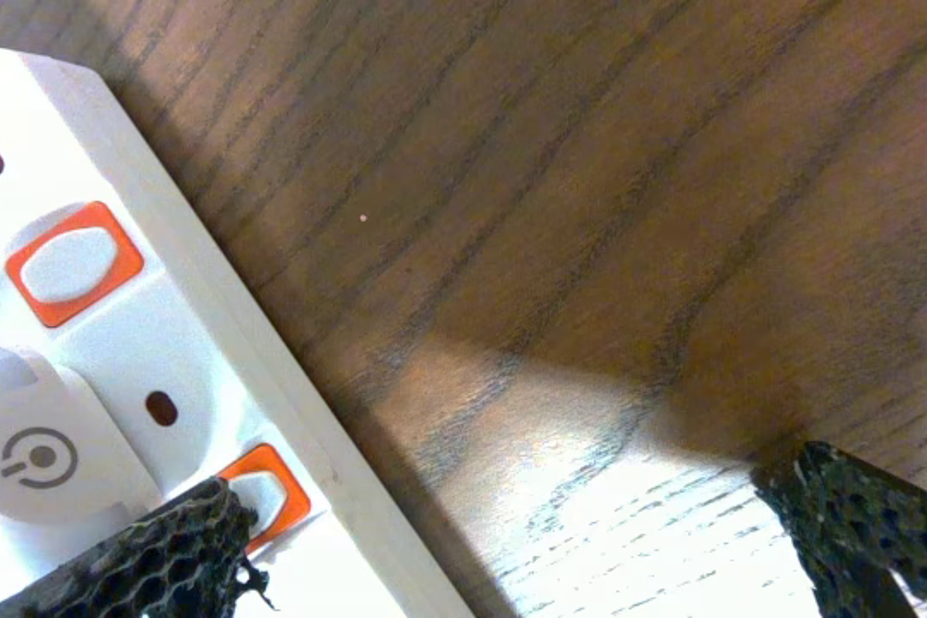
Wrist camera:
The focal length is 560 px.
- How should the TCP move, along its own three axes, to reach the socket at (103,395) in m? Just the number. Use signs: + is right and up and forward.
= [-0.070, 0.015, 0.012]
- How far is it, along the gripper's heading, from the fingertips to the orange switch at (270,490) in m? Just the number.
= 0.006
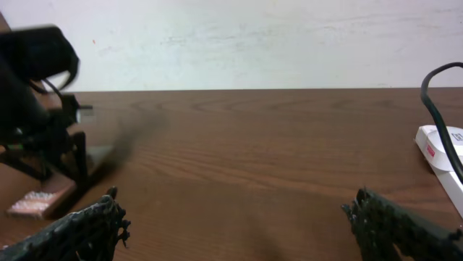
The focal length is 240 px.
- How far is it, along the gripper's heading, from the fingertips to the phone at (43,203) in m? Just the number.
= 0.179
